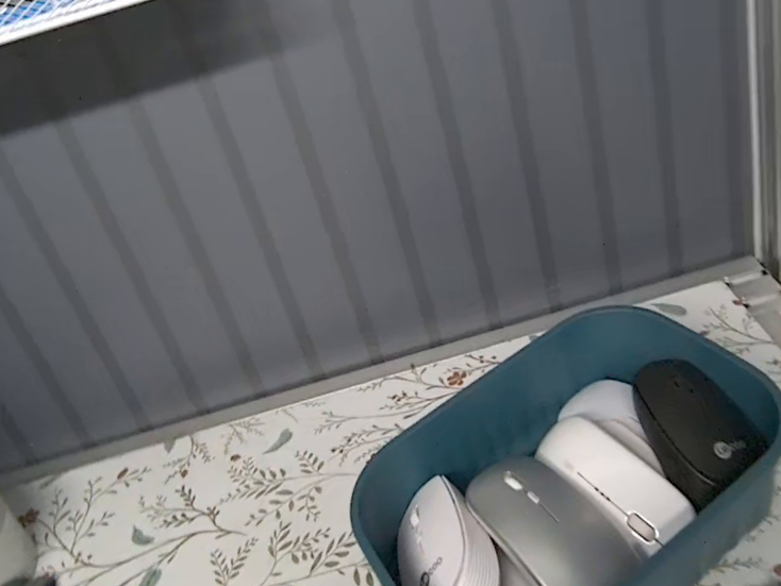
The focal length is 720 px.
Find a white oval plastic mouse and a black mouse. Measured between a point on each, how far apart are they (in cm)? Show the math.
White oval plastic mouse: pixel (581, 451), depth ≈ 44.5 cm
Black mouse: pixel (702, 433), depth ≈ 42.7 cm
Difference across the image ≈ 7.0 cm
Depth difference = 44.5 - 42.7 = 1.8 cm
Distance = √(difference across the image² + depth difference²) = √(7.0² + 1.8²) = 7.2 cm
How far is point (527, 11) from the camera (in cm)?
52.7
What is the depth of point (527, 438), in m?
0.508
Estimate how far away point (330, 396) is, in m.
0.617
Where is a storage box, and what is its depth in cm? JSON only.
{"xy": [488, 424], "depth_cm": 48.9}
